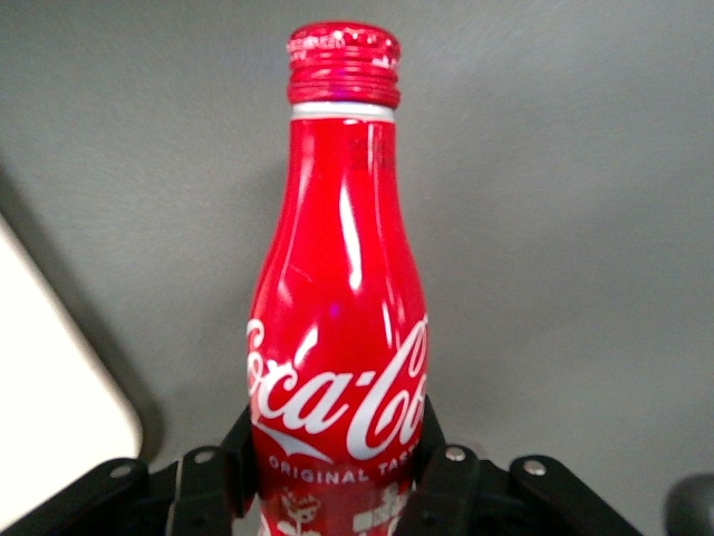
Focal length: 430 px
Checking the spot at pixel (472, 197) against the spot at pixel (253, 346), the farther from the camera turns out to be the spot at pixel (472, 197).
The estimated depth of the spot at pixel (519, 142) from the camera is 8.1 in.
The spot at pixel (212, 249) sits 8.2 in from the camera.
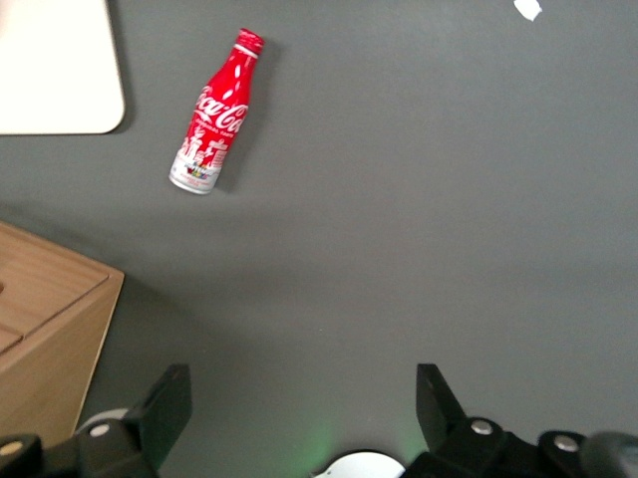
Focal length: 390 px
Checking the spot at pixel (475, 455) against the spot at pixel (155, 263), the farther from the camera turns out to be the spot at pixel (155, 263).
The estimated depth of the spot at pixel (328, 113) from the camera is 18.1 in.
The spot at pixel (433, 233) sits 20.0 in from the camera.
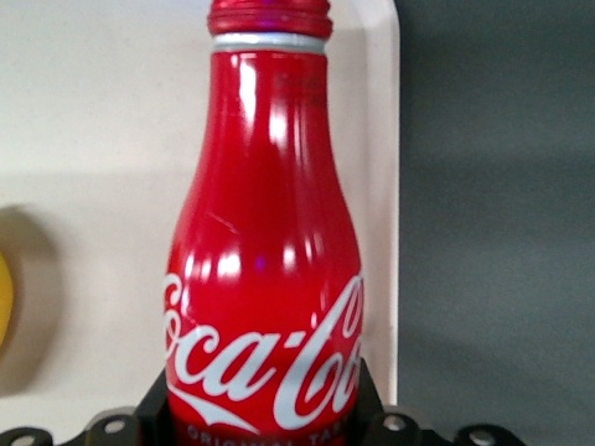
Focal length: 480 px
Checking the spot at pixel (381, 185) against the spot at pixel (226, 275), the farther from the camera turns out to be the spot at pixel (381, 185).
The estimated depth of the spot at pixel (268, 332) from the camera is 3.9 in.
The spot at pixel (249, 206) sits 3.9 in from the camera.
